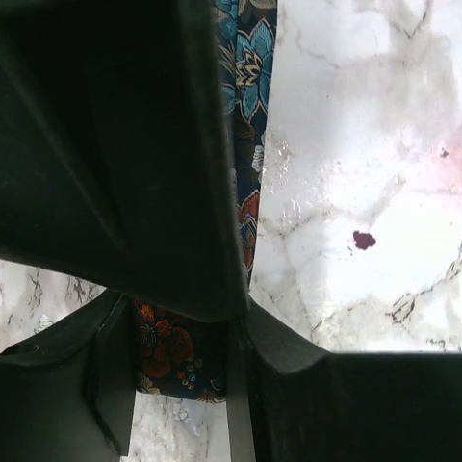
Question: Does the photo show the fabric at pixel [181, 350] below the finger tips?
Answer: yes

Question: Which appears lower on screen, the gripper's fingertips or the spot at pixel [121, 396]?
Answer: the spot at pixel [121, 396]

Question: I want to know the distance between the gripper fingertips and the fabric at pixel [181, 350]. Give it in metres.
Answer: 0.035 metres

